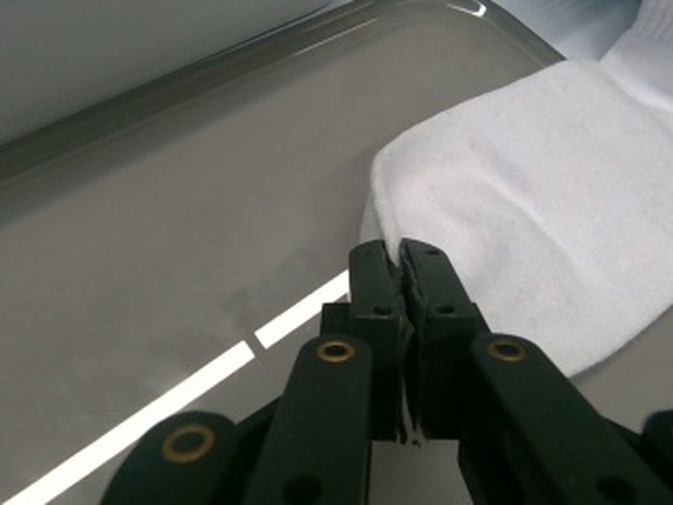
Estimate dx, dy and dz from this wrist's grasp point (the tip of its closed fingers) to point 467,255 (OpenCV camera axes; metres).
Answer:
(0.020, -0.006, 0.002)

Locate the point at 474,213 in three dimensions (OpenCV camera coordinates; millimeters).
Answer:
(37, -10, 122)

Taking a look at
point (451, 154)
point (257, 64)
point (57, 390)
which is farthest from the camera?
point (257, 64)

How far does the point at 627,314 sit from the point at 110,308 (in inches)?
5.14

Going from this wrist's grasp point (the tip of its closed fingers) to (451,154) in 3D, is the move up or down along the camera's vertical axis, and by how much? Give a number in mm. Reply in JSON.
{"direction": "up", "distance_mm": 35}

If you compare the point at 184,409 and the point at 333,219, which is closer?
the point at 184,409

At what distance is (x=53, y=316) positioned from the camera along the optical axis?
11.2cm

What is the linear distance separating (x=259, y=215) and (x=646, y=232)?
111mm

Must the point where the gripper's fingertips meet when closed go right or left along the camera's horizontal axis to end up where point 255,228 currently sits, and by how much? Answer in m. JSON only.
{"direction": "left", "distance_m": 0.035}

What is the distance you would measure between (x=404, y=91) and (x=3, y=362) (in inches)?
5.49

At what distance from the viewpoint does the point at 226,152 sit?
0.455ft

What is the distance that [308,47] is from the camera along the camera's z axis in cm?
16.2

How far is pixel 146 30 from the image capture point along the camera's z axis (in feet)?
0.42

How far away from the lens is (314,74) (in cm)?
15.7

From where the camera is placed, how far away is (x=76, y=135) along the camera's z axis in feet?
0.44

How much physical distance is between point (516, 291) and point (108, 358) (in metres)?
0.10

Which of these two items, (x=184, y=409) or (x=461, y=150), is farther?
(x=461, y=150)

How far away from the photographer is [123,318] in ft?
0.37

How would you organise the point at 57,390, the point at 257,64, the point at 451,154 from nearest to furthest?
1. the point at 57,390
2. the point at 451,154
3. the point at 257,64

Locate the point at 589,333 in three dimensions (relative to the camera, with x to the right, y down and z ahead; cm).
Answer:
(6.2, 2.0, 10.9)

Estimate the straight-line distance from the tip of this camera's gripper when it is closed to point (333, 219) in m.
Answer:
0.03

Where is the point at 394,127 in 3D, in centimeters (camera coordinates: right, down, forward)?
(1.9, -4.1, 15.0)

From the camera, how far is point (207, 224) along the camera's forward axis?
127 mm

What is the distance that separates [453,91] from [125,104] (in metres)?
0.11

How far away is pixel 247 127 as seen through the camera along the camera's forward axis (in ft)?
0.47

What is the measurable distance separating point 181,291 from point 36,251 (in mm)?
40

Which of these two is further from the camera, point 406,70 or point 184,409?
point 406,70
